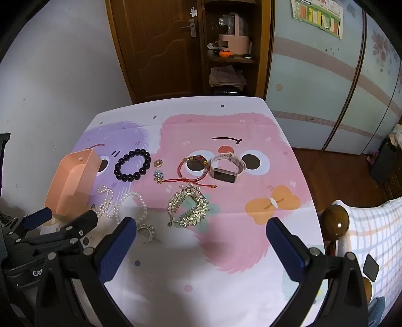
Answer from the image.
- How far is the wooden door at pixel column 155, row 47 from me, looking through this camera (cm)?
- Approximately 105.5cm.
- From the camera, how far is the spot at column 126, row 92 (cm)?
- The camera is 138.5cm from the spot at column 126, row 92.
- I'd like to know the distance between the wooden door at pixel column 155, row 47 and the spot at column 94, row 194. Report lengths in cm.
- Just about 147.6cm.
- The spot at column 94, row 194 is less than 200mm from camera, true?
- Nope.
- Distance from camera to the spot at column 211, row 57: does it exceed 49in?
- Nope.
